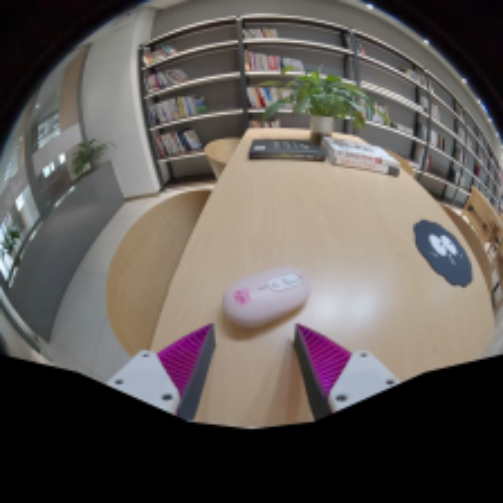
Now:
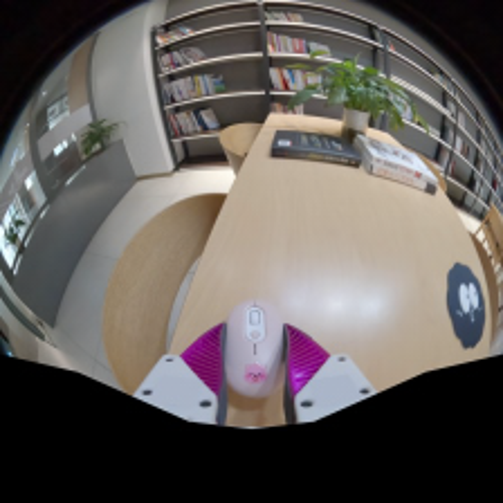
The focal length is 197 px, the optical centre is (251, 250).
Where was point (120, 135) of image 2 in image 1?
[108, 156]
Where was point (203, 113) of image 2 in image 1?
[186, 134]
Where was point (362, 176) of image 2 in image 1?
[328, 168]
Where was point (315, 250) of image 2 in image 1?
[285, 213]
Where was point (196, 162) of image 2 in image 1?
[180, 183]
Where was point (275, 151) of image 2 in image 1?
[251, 155]
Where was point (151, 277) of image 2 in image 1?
[150, 258]
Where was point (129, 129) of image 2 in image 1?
[117, 150]
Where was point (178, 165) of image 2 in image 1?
[164, 185]
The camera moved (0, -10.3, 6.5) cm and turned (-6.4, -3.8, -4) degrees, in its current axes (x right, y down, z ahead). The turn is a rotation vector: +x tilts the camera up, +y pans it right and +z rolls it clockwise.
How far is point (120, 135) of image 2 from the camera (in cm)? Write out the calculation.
Same point in image 1: (108, 156)
Lens distortion: too large to triangulate
Estimated depth: about 163.3 cm
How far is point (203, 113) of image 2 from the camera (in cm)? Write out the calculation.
Same point in image 1: (186, 134)
Lens distortion: too large to triangulate
Estimated depth: about 160.7 cm
